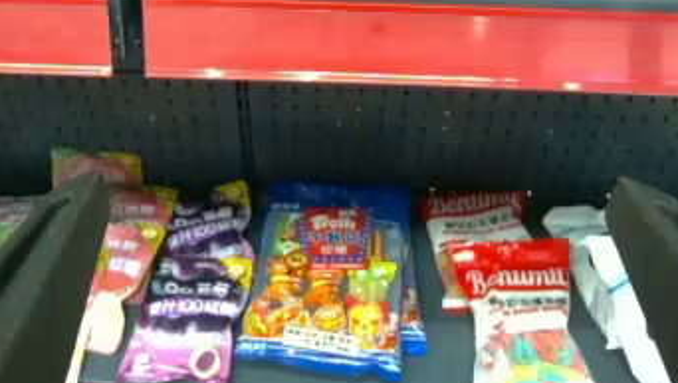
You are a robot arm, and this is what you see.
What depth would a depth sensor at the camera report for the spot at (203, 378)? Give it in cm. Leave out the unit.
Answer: 57.0
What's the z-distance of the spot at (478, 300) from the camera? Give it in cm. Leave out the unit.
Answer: 62.4
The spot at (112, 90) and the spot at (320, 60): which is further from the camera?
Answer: spot at (112, 90)
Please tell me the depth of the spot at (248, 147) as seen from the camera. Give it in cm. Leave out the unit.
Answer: 71.0
